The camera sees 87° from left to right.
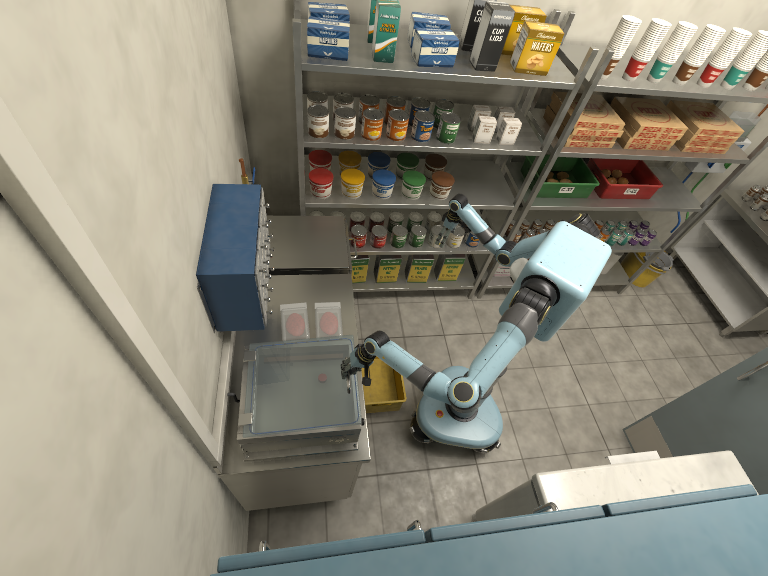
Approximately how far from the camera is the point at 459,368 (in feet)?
8.30

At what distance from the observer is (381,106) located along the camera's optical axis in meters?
2.23

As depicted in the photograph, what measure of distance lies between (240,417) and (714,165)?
347.9 cm

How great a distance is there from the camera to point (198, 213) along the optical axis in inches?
50.50

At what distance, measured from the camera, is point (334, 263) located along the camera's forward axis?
2.08 metres

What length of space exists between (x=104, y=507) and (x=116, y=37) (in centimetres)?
82.2

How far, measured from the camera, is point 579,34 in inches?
84.65

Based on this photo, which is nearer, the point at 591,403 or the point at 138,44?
the point at 138,44

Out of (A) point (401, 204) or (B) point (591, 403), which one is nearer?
(A) point (401, 204)

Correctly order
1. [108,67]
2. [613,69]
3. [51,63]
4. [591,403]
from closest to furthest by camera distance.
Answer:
1. [51,63]
2. [108,67]
3. [613,69]
4. [591,403]

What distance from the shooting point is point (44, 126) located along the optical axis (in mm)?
533

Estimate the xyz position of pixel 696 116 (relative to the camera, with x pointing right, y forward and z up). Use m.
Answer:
(1.781, 2.318, 0.977)

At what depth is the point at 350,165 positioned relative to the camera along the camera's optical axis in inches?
91.06

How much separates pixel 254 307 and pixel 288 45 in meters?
1.40

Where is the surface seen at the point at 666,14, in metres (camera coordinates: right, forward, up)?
(1.477, 2.127, 1.430)

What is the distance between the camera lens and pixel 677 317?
3.39m

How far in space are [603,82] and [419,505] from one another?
2.37 meters

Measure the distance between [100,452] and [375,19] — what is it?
175.4 centimetres

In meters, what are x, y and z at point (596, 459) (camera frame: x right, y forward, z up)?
(1.337, 2.559, -1.079)

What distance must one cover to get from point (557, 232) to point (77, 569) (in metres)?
1.45

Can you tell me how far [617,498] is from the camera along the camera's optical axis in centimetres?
160.0

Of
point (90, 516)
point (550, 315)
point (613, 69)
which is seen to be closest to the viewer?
point (90, 516)
